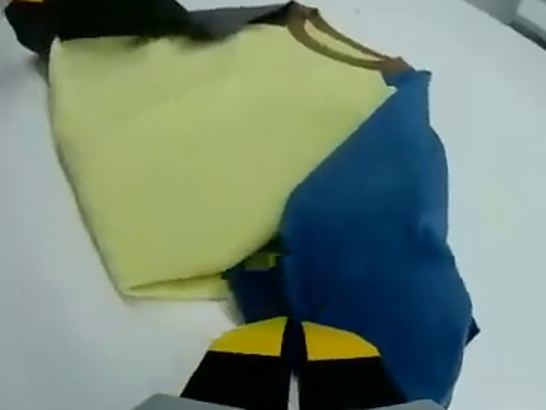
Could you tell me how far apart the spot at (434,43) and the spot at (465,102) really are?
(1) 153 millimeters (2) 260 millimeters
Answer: (1)
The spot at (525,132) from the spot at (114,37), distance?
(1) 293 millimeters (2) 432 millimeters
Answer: (2)
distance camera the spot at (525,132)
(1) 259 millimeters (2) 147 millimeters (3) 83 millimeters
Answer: (1)
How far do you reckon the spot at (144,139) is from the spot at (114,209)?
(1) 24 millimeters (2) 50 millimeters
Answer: (2)
